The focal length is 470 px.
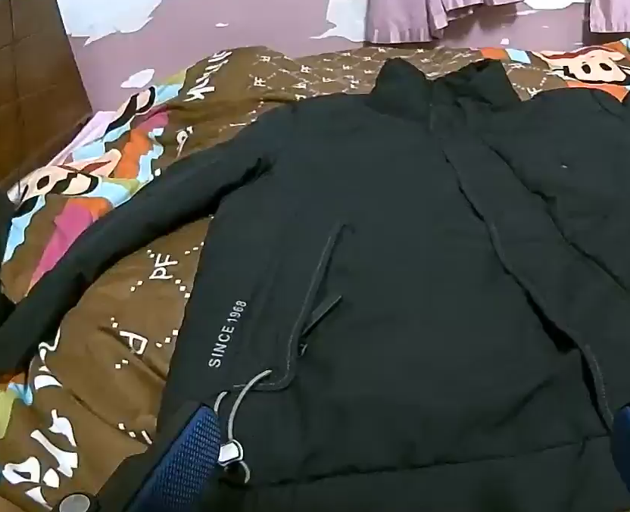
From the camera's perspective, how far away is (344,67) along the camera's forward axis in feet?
3.802

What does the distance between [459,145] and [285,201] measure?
0.746 ft

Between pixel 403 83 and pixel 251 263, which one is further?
pixel 403 83

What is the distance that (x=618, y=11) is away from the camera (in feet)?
3.722

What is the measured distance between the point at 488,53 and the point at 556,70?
20.3cm

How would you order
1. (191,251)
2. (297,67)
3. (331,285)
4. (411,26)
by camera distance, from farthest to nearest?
(411,26) > (297,67) > (191,251) > (331,285)

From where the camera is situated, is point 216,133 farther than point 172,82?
No

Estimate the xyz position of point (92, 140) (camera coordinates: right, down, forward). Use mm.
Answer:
(-635, -317, 1168)

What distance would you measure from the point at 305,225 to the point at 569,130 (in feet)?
1.161

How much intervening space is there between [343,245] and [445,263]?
7.6cm

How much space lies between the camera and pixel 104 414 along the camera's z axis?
298 millimetres

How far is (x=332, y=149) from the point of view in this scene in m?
0.508

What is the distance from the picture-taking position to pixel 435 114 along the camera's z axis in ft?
2.105

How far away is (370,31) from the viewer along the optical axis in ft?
4.238

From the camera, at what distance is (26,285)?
53.9 cm

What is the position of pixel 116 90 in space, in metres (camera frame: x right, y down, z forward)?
(-0.702, -0.556, 1.424)

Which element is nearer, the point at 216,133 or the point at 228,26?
the point at 216,133

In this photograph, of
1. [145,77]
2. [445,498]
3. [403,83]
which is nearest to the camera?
[445,498]

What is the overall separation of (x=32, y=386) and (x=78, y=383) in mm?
68

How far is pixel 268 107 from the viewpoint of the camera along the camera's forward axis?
2.509 ft

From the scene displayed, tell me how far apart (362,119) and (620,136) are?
0.328 meters

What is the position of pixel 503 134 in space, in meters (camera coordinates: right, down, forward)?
(0.228, -0.153, 0.526)

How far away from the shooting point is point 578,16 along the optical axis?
4.043 ft
